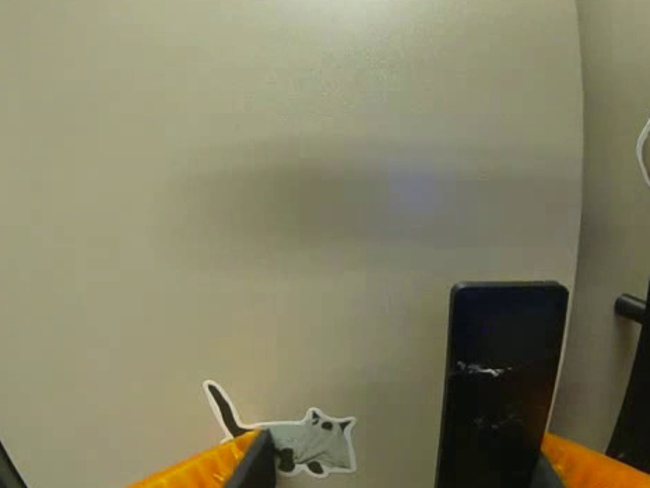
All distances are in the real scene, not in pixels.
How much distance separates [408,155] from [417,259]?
31mm

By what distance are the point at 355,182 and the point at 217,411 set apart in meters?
0.087

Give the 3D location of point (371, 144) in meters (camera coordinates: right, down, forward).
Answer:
(0.011, -0.029, 0.112)

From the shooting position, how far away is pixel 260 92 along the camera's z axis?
112mm

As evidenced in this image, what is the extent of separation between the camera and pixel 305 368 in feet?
0.398

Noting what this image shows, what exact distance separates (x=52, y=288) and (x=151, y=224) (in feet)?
0.148

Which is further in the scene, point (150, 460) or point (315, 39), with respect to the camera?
point (150, 460)

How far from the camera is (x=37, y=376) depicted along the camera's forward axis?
0.423 feet

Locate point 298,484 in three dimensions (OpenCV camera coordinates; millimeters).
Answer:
(-12, 90, 128)

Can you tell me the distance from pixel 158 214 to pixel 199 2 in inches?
2.77

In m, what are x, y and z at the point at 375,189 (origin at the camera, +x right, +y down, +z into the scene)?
(0.013, -0.016, 0.114)

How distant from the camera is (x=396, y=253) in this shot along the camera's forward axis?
0.379 feet

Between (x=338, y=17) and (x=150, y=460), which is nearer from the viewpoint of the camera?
(x=338, y=17)

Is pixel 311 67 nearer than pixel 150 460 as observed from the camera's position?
Yes

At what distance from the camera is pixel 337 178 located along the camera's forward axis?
11.4cm

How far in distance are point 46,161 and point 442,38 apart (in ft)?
0.405

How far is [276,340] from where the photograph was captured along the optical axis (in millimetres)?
120

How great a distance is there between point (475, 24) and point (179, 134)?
0.089 metres

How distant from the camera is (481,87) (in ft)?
0.357

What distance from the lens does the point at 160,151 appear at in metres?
0.115

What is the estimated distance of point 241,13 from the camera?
0.357 feet
